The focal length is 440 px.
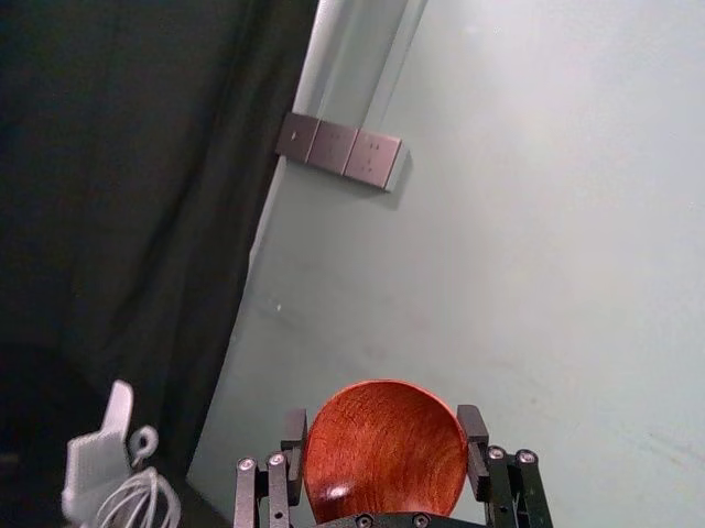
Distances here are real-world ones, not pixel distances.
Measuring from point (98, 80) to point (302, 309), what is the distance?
0.515 m

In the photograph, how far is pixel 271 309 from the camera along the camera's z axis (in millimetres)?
896

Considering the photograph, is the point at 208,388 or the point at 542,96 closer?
the point at 542,96

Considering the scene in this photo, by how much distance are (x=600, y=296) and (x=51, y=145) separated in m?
0.853

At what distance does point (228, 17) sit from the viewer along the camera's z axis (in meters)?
0.741

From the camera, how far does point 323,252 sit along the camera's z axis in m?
0.843

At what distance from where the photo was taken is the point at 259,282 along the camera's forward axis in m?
0.916

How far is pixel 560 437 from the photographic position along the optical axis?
631mm

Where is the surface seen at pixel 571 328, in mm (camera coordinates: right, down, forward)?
(320, 93, 630)

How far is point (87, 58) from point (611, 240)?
2.684 ft

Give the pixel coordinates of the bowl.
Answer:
[386,451]

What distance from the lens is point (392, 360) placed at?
2.501 feet

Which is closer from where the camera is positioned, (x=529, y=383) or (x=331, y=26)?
(x=529, y=383)

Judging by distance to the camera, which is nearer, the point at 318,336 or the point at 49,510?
the point at 49,510

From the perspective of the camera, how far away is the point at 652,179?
0.587 metres

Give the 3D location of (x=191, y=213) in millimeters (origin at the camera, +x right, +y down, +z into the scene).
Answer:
(-308, -98, 832)

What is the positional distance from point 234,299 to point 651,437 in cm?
73.8

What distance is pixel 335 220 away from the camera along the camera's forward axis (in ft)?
2.729
